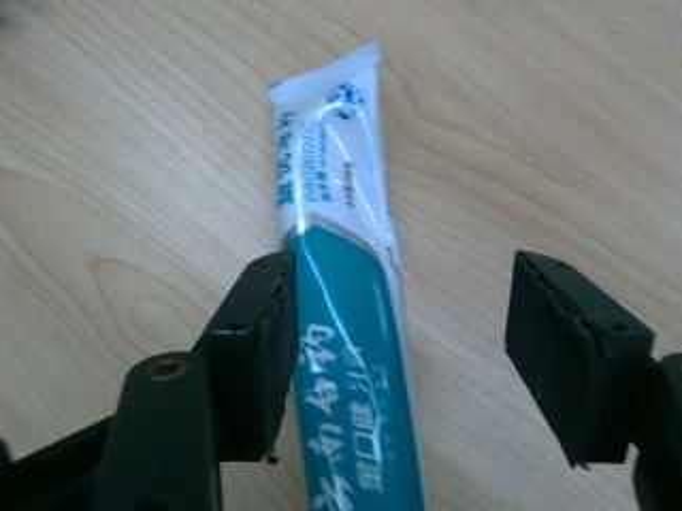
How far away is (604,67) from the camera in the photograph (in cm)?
19.3

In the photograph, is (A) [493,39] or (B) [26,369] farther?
(A) [493,39]

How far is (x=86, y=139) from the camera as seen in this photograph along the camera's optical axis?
0.551 ft

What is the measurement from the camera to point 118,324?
0.148 metres

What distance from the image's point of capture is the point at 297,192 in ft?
0.471

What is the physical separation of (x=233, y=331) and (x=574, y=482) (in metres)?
0.127

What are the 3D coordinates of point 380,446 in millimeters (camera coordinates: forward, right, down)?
(117, 10, 49)

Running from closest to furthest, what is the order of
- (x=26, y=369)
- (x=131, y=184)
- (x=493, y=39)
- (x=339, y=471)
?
(x=339, y=471) → (x=26, y=369) → (x=131, y=184) → (x=493, y=39)

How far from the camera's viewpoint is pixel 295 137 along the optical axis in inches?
5.92

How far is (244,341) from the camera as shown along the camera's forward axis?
0.070 meters

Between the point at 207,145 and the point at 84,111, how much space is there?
4.7cm

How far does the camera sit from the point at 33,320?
0.147m

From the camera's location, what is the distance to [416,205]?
0.168m

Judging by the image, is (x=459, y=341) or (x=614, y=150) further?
(x=614, y=150)

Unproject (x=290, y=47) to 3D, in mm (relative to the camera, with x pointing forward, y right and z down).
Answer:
(186, -20, -83)

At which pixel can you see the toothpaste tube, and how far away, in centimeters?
(339, 265), 13.6 centimeters

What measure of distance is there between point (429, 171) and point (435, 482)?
0.347 feet

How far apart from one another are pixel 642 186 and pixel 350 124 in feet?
0.389
